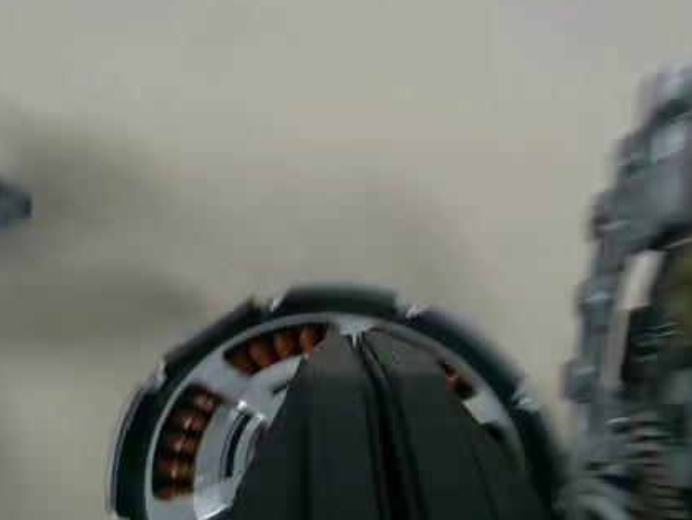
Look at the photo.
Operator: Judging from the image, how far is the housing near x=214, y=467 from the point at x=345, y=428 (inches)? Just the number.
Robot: 3.1
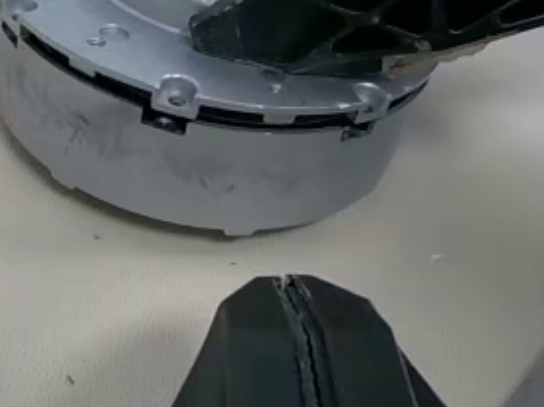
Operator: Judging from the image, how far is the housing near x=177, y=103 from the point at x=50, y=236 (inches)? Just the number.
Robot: 1.4
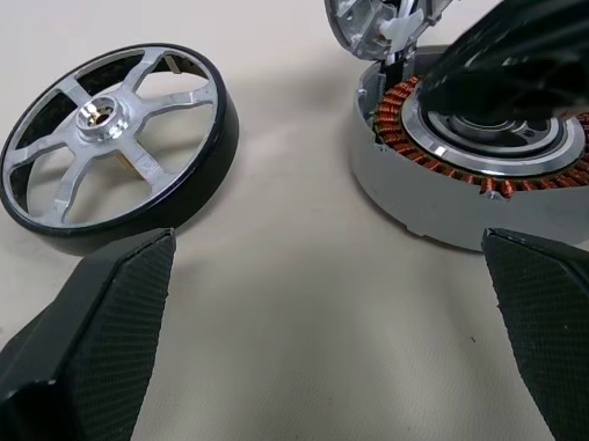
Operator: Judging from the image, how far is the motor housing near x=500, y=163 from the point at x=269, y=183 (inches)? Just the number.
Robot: 3.1
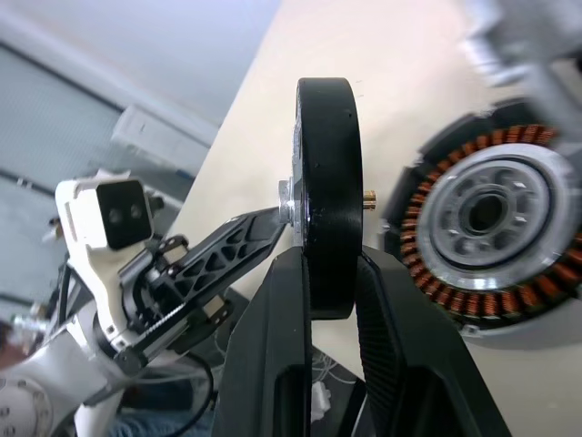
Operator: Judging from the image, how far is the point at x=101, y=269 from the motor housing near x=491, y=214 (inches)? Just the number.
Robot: 7.2
